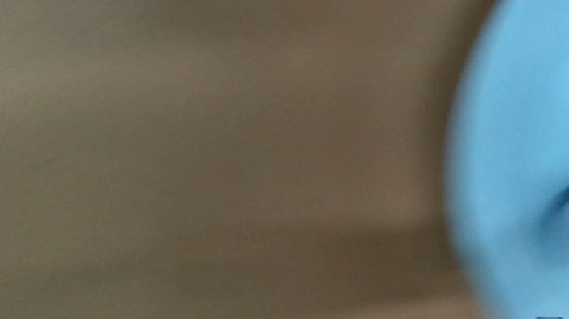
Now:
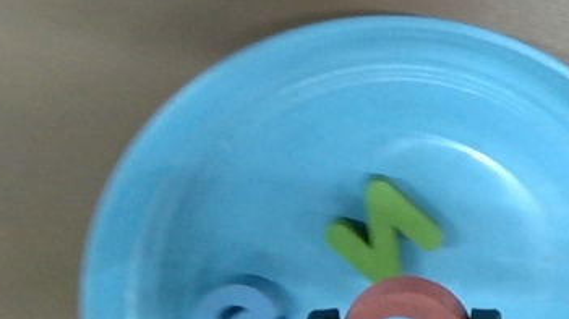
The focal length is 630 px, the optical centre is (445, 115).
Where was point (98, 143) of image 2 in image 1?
[399, 95]
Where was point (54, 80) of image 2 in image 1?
[335, 44]
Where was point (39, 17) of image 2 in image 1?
out of view
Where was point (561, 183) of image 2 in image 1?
out of view
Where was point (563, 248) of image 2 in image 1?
out of view
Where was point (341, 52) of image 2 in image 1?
out of view
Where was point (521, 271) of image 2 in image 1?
out of view
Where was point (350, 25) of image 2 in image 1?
out of view
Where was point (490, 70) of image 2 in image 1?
out of view
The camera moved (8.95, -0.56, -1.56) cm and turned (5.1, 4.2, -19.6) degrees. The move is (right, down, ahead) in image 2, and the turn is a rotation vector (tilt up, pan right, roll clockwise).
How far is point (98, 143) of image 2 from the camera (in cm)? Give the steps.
Match in image 1: (399, 95)
Lens distortion: small
With the camera's turn undone = (399, 95) rotated by (-5.1, -4.2, 19.6) degrees = (353, 128)
Disparity in x = 353 - 98 = 255 px
Pixels from centre = 353 - 445 = -92 px
Depth = (focal length · move right - pixels from centre · move ahead) / disparity = (630 · 8.95 - (-92) · (-1.56)) / 255 = (5638.5 - 143.52) / 255 = 5494.98 / 255 = 21.5 cm
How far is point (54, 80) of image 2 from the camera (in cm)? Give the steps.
Match in image 1: (335, 44)
Lens distortion: small
With the camera's turn undone = (335, 44) rotated by (-5.1, -4.2, 19.6) degrees = (310, 58)
Disparity in x = 310 - 54 = 256 px
Pixels from centre = 310 - 445 = -135 px
Depth = (focal length · move right - pixels from centre · move ahead) / disparity = (630 · 8.95 - (-135) · (-1.56)) / 256 = (5638.5 - 210.6) / 256 = 5427.9 / 256 = 21.2 cm
